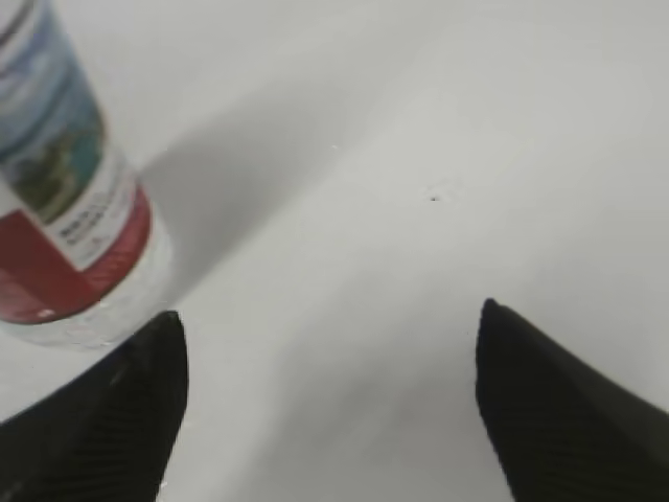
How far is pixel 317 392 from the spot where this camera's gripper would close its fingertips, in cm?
7.7

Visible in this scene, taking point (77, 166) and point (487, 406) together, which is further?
point (77, 166)

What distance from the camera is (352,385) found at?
0.629 ft

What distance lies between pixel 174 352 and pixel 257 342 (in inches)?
3.65

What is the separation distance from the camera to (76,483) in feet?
0.236

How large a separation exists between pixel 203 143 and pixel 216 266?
0.233ft

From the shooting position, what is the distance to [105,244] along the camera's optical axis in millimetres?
155

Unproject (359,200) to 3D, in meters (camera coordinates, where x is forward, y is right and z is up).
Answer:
(0.237, 0.010, 0.015)

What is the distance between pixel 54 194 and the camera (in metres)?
0.132

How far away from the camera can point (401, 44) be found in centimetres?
29.7

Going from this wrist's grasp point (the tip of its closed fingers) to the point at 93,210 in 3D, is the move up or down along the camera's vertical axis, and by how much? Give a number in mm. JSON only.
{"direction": "up", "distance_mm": 31}

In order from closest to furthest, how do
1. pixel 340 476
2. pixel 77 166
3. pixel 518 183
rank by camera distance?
pixel 77 166 < pixel 340 476 < pixel 518 183

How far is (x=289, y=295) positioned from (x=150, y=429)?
11.5 cm

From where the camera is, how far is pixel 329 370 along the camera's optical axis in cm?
19.5

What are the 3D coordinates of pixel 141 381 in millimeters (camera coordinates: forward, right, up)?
(95, -36, -27)

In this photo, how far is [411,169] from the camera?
9.72 inches

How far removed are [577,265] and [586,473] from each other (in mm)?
161

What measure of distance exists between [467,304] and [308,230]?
75mm

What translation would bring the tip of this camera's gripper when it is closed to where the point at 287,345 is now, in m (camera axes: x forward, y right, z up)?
(0.079, -0.018, -0.019)

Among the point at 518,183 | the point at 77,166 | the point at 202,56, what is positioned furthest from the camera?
the point at 202,56

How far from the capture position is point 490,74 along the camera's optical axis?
283 millimetres

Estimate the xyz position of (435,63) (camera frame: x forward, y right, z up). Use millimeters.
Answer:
(288, 55, 94)

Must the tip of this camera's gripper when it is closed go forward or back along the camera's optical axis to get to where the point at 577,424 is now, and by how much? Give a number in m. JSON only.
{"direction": "back", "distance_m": 0.046}

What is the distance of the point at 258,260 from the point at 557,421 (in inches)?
6.10

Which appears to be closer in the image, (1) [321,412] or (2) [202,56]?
(1) [321,412]

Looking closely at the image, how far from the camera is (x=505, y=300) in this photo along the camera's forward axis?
0.210m
